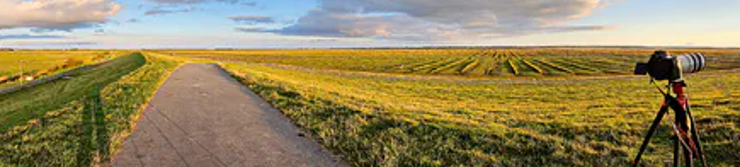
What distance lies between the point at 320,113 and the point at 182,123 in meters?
3.52

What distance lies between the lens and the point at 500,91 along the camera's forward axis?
99.4ft

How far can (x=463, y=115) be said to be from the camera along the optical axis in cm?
1343

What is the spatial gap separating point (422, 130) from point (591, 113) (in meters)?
8.11

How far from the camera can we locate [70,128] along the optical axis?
851cm

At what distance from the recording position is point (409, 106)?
14.9 metres

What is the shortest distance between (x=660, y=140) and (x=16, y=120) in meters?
16.7

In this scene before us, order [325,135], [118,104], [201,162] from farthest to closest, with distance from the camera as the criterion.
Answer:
[118,104], [325,135], [201,162]

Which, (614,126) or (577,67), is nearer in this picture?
(614,126)

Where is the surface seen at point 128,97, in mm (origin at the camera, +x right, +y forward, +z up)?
(-9038, 13533, -585)

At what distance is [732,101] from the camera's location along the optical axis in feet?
59.6

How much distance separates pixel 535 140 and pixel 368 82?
89.4 ft

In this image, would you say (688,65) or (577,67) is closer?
(688,65)

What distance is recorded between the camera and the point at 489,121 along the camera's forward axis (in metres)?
11.8

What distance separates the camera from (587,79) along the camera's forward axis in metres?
51.9

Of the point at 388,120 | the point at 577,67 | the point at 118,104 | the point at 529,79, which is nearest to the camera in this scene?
the point at 388,120

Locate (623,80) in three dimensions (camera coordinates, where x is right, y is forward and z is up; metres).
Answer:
(20.52, 44.94, 0.38)

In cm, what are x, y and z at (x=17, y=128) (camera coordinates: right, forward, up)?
(-915, 874, -123)

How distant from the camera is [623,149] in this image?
879 centimetres

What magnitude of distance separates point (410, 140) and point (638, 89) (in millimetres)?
26153

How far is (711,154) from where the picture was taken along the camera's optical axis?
8.90m

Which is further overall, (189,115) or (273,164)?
(189,115)

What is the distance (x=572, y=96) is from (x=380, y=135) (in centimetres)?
2040
